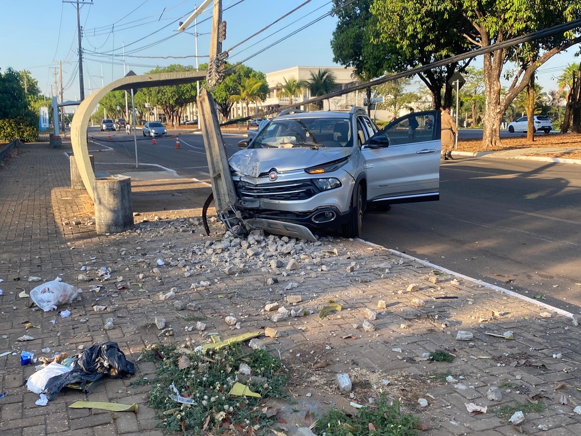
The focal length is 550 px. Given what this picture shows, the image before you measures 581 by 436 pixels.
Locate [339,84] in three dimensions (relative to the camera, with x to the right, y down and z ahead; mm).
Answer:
(6700, -18312, 75062)

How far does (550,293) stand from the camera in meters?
6.03

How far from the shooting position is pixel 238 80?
7819cm

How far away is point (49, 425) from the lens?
3.44 m

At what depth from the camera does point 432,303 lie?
5562mm

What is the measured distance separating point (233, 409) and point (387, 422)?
3.25 feet

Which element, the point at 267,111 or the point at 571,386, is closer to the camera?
the point at 571,386

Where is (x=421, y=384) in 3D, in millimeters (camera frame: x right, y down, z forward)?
(942, 1197, 3932)

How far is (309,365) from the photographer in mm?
4223

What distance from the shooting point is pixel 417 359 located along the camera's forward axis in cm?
432

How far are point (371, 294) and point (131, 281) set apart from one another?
9.19 feet

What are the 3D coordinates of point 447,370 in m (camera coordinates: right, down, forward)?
(1.18, 1.15, 4.12)

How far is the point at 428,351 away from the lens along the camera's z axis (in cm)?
446

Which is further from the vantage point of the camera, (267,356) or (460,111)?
(460,111)

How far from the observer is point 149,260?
7320 millimetres

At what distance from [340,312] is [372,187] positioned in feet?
13.7

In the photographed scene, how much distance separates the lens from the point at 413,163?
9266 millimetres

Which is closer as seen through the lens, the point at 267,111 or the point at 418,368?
the point at 418,368

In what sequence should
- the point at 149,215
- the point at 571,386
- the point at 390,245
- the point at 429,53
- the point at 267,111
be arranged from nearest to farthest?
the point at 571,386 → the point at 390,245 → the point at 149,215 → the point at 267,111 → the point at 429,53

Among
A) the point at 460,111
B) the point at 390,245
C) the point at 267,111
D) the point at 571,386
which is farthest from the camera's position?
the point at 460,111

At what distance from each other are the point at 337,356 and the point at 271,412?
0.97 m

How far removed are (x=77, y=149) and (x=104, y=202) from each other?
8.30 feet

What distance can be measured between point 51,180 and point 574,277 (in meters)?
15.5
